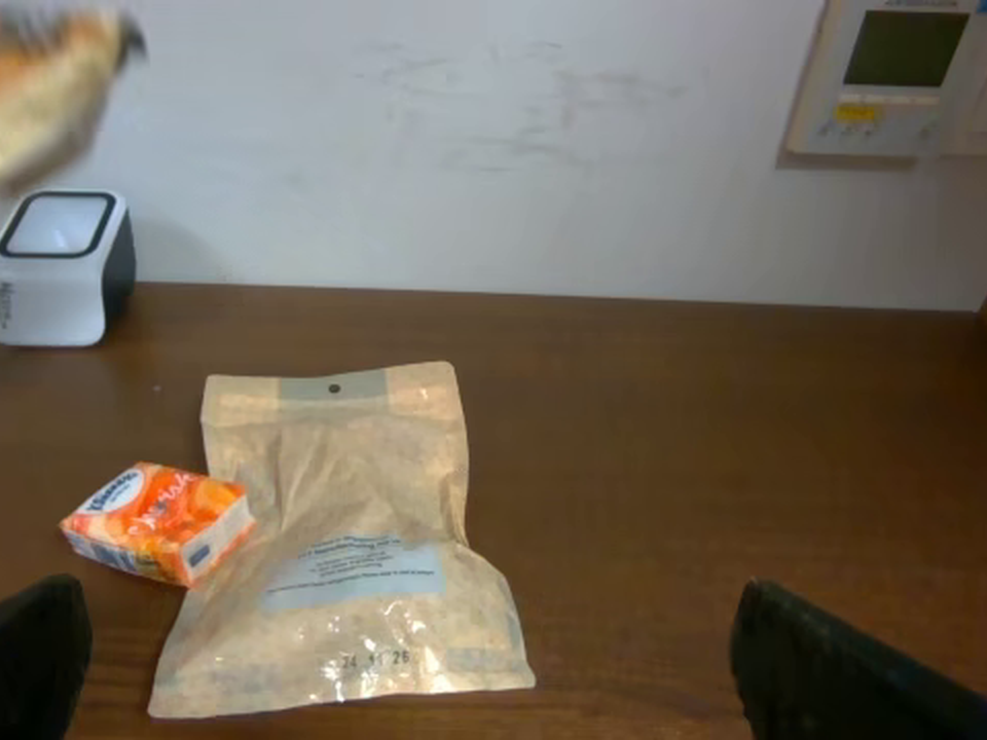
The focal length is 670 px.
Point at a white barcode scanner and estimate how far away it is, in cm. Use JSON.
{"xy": [54, 284], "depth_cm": 48.5}
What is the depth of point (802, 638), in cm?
7.8
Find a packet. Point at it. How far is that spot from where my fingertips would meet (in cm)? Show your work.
Where the fingertips would meet: pixel (406, 612), depth ≈ 9.5 cm
Packet: pixel (163, 521), depth ≈ 30.1 cm
Forward = object depth - fingertip depth = 30.1 - 9.5 = 20.6 cm
Right of the fingertips ≈ -11.0 cm
Down from the fingertips ≈ 3.5 cm
Total distance = √(forward² + right² + down²) = √(20.6² + (-11.0)² + 3.5²) = 23.6 cm
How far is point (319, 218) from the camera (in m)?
0.607
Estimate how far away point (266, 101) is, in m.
0.557
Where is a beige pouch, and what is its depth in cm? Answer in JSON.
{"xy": [356, 609], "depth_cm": 26.4}
